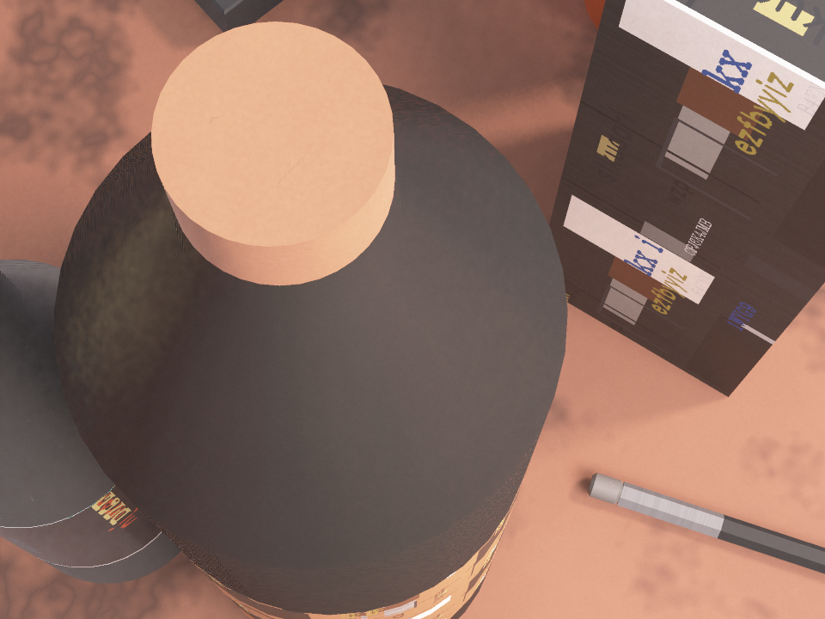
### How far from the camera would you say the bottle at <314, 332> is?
Around 22 cm.

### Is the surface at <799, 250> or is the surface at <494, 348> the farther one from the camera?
The surface at <799, 250>.

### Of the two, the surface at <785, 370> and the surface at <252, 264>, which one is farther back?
The surface at <785, 370>.

